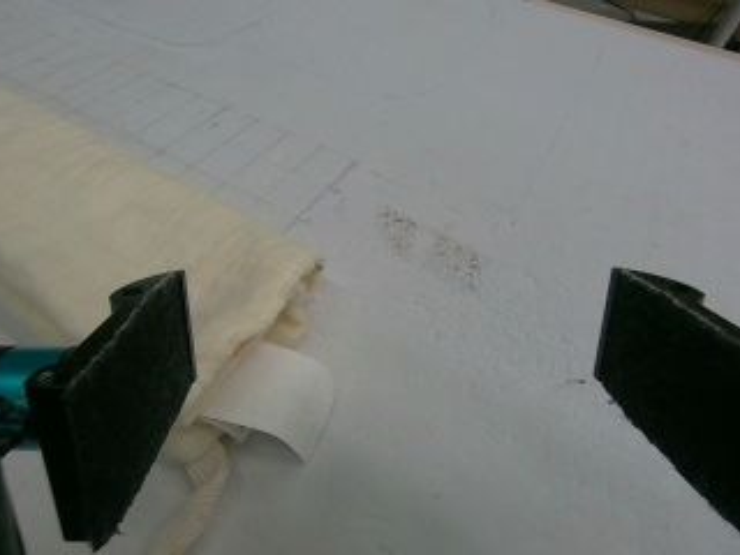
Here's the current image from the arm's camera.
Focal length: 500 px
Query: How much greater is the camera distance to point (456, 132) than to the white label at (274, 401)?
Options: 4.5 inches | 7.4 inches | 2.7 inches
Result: 4.5 inches
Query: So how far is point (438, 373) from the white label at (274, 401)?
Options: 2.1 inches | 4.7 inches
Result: 2.1 inches
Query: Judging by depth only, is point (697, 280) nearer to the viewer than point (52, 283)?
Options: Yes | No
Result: No
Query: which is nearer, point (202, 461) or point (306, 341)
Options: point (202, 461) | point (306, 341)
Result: point (202, 461)
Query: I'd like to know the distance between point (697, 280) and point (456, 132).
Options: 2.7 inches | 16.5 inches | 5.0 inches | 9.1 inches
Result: 5.0 inches
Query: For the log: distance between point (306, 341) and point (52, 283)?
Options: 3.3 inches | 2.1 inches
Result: 3.3 inches
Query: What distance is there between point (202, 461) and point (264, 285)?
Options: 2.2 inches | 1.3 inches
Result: 2.2 inches
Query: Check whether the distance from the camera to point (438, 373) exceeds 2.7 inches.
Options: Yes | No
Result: Yes
